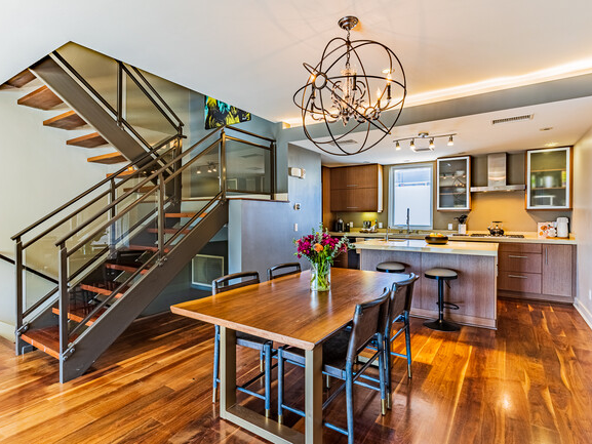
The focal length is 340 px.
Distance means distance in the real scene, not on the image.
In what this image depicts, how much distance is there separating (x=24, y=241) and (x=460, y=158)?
6.70 m

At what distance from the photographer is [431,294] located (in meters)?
4.30

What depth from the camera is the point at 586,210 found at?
432 cm

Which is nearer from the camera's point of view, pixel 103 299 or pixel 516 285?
pixel 103 299

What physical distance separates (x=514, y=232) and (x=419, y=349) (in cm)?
377

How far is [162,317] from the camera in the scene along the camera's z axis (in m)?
4.29

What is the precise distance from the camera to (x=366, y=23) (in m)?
2.40

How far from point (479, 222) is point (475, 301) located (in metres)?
2.62

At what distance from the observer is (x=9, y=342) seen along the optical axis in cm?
339

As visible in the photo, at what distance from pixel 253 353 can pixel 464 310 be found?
102 inches

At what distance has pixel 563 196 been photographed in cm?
530

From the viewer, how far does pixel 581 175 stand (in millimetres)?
4666

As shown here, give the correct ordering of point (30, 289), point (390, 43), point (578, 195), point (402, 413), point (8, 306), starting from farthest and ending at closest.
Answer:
point (578, 195) > point (8, 306) > point (30, 289) > point (390, 43) > point (402, 413)

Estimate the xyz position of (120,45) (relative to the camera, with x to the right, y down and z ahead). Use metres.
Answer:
(-1.40, -1.41, 2.68)

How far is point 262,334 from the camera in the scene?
5.45 ft

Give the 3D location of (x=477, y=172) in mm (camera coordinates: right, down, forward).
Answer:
(3293, -892, 6101)

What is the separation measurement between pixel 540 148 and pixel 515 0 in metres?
4.14

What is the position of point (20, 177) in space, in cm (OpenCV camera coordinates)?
(-327, -52, 396)

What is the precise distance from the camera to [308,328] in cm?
169

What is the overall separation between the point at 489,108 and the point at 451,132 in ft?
3.09

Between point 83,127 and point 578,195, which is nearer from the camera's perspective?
point 83,127

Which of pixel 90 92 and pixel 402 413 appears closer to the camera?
pixel 402 413

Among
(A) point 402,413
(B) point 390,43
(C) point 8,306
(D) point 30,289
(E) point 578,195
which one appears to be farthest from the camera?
(E) point 578,195
